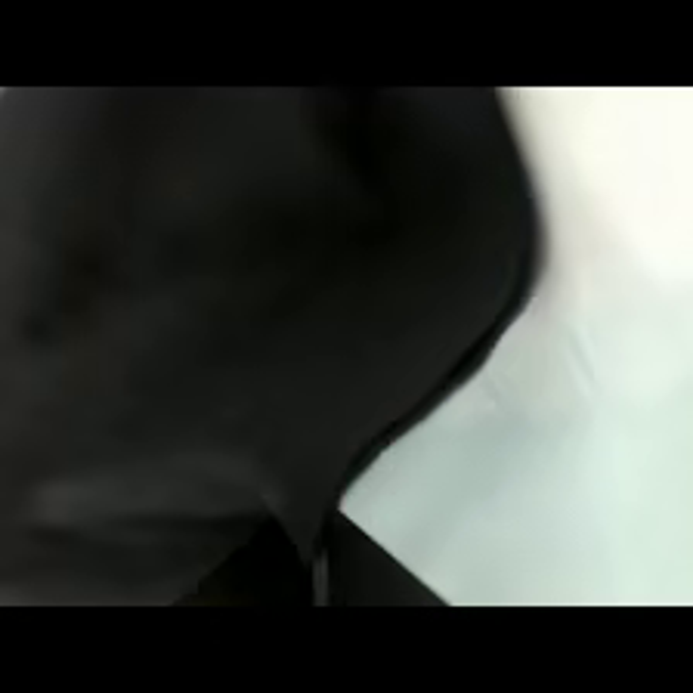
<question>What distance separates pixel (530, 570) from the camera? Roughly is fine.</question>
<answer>25 centimeters.</answer>
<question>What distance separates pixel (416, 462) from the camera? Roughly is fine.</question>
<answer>27 centimeters.</answer>
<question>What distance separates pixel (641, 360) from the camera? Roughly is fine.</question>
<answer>20 centimeters.</answer>
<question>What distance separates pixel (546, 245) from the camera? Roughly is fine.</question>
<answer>20 centimeters.</answer>
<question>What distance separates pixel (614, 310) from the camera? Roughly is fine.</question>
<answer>20 centimeters.</answer>
